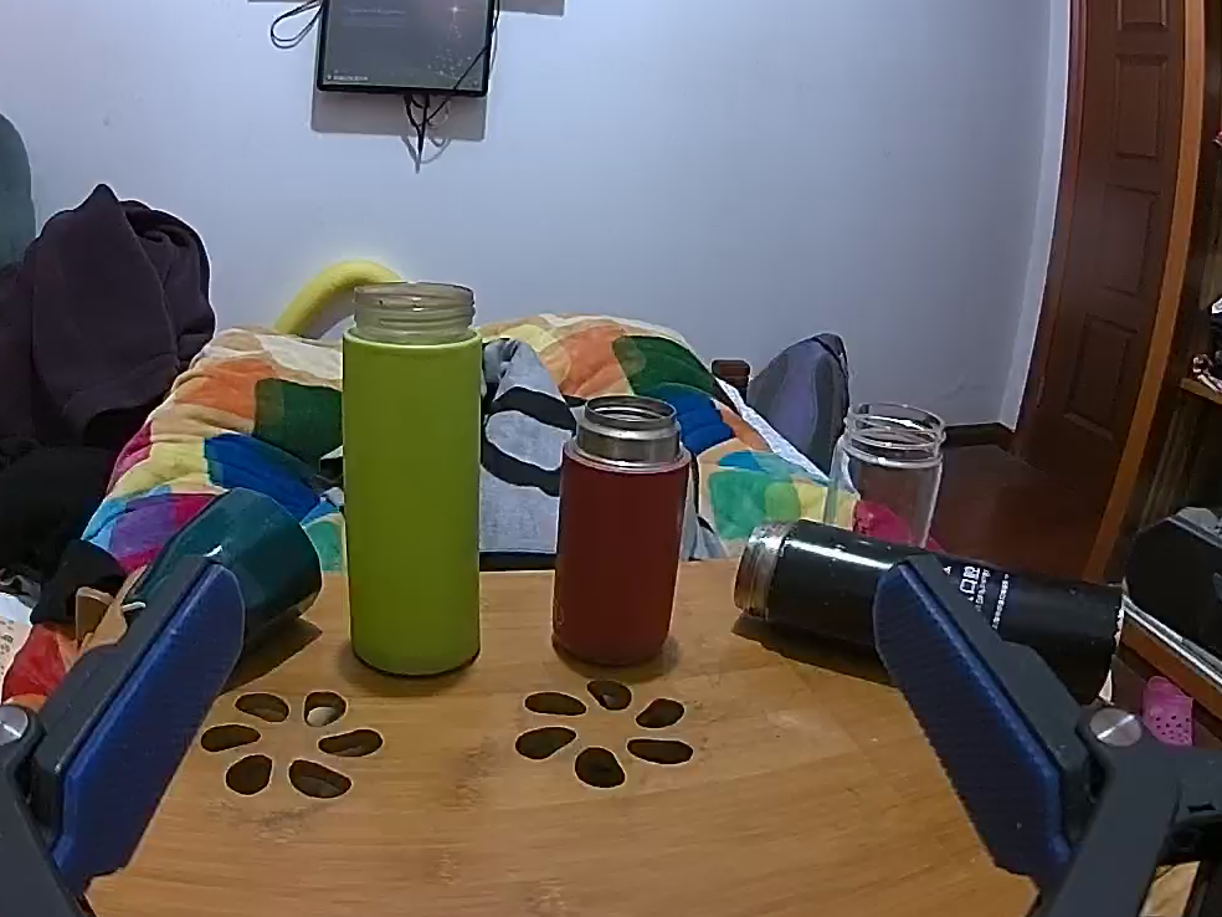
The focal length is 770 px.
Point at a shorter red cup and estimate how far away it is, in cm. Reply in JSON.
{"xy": [620, 532], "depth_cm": 34.4}
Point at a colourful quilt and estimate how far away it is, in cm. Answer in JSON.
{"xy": [263, 414], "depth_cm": 84.8}
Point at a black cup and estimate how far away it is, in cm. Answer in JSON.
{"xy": [826, 587], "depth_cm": 36.1}
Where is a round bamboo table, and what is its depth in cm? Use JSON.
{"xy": [512, 911], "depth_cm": 20.4}
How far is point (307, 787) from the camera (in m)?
0.255
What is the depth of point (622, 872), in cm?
22.4
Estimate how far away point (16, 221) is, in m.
1.461
